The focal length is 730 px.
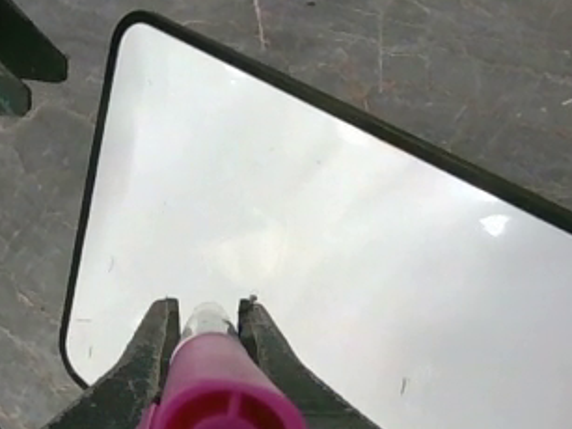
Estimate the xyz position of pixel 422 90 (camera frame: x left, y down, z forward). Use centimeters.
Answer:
(-7.8, -7.1, 43.0)

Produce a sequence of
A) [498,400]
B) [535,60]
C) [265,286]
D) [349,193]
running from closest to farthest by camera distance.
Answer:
1. [498,400]
2. [349,193]
3. [265,286]
4. [535,60]

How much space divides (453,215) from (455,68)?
206 millimetres

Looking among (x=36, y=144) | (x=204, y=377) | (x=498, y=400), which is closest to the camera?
(x=204, y=377)

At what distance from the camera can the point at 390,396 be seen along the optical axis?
0.900 ft

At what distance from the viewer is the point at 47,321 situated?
1.476ft

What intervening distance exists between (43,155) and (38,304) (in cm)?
11.2

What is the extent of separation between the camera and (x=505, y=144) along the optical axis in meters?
0.40

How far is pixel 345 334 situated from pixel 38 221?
28.3 cm

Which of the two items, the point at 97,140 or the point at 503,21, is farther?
the point at 503,21

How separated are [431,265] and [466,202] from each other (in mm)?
26

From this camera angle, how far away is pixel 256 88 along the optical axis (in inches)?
11.34

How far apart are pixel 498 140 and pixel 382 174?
0.545 feet

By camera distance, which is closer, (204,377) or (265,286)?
(204,377)

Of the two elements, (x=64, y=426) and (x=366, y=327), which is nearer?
(x=64, y=426)

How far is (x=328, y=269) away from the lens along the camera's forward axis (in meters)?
0.28

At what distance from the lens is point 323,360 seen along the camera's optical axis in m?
0.29

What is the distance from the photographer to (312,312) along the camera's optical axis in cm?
29.0

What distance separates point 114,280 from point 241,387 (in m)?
0.31

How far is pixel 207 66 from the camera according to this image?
301 mm

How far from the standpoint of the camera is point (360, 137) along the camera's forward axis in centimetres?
26.3

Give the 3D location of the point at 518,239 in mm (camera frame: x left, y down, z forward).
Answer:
(-72, 8, 234)

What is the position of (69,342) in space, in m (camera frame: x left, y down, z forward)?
(0.121, 0.072, 0.399)
